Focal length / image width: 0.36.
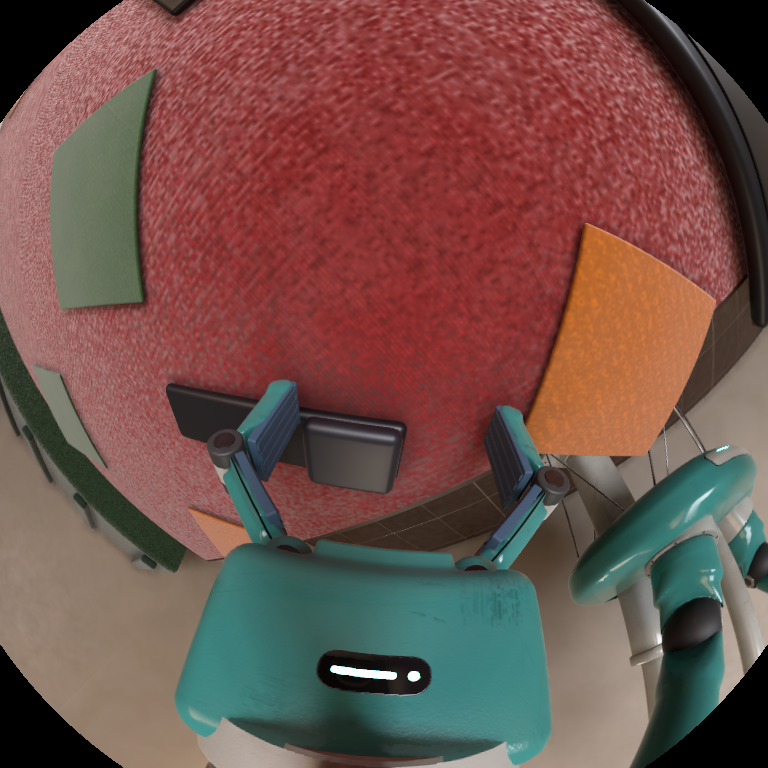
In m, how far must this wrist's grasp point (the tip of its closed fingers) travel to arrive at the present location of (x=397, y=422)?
0.010

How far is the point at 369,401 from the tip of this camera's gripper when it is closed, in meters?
0.016

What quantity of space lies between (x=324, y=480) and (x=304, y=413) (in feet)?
0.136

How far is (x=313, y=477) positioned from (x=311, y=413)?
3.9cm

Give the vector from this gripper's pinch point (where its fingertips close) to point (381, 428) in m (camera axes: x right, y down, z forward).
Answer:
(-0.006, 0.007, 0.000)

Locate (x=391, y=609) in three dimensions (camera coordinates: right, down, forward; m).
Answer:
(0.001, 0.041, 0.040)

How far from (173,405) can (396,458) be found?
0.150m

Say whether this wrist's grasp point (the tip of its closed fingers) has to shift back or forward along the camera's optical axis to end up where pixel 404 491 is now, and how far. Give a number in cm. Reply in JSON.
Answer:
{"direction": "forward", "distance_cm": 4.2}

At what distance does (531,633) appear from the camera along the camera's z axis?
0.033 meters

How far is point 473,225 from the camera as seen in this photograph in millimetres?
96

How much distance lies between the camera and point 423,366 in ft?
0.427

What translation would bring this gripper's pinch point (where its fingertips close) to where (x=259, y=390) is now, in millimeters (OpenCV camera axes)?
(-75, -11, 11)

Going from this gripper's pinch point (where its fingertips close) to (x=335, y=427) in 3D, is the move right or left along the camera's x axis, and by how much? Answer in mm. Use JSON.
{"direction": "left", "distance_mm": 29}

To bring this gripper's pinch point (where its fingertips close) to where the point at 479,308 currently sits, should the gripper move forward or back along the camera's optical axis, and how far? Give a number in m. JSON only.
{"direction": "back", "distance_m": 0.022}

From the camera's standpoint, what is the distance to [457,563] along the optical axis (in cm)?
6.0

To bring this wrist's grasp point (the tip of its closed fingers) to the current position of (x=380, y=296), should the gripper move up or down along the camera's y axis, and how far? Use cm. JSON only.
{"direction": "up", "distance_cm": 5.2}

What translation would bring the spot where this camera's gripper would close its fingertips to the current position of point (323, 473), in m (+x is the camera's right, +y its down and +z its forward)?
(-0.039, 0.035, 0.012)

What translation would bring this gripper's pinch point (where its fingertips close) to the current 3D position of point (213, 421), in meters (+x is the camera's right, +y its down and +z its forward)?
(-0.112, 0.009, 0.016)

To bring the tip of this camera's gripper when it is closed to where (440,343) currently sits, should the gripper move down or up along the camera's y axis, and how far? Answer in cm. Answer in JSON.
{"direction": "up", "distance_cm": 3.3}

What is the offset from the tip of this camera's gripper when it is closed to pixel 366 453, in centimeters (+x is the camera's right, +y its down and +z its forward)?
(-1.4, 2.0, 0.1)
